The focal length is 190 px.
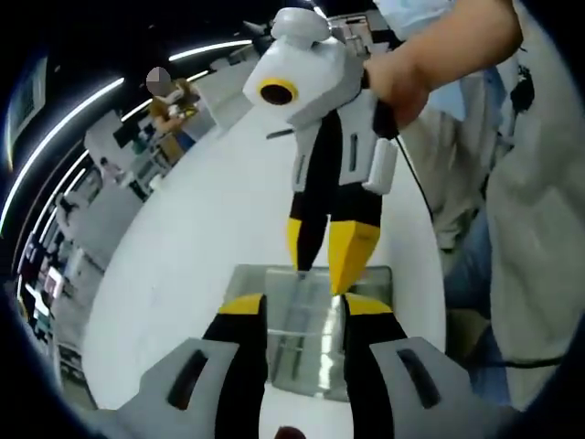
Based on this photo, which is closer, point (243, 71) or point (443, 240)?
point (443, 240)

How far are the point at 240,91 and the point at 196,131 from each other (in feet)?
1.456

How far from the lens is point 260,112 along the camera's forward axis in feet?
3.498

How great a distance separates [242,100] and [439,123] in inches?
47.37

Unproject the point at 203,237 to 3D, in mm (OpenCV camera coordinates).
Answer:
(-238, 60, 427)

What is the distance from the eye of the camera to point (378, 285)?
20.6cm

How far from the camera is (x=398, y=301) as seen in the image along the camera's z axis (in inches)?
8.39

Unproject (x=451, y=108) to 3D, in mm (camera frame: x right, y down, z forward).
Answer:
(479, -333, 413)

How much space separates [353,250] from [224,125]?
1141 millimetres

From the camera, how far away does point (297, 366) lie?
0.190 metres

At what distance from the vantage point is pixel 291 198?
415 millimetres

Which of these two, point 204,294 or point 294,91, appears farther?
point 204,294

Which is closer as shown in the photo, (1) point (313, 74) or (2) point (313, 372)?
(1) point (313, 74)

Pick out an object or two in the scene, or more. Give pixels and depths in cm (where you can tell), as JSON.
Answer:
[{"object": "white table", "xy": [201, 247], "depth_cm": 40.7}, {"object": "guide fixture", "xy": [311, 361]}]

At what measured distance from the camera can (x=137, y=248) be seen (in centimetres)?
53.4

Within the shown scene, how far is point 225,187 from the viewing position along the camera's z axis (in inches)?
21.54

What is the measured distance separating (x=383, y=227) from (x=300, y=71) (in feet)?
0.871

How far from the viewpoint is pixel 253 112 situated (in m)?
1.120
